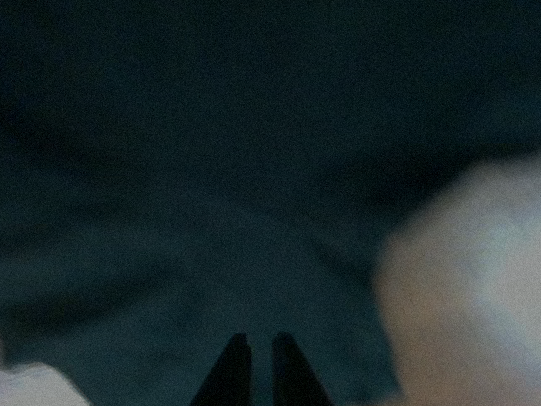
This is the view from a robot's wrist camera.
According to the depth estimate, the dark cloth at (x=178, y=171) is 149mm from the camera.
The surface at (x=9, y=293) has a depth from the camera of 165mm.
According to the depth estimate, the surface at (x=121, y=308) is 166mm from the camera.
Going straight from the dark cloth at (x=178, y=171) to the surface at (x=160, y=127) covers 17mm.
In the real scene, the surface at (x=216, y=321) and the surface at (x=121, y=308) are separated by 39mm, point to point.
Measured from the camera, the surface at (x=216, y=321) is 167mm away.
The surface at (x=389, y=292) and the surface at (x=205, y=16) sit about 122mm from each other.
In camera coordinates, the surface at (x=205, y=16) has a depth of 134mm.
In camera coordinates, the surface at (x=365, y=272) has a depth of 160mm.
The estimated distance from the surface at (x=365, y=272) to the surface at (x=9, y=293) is 145mm.
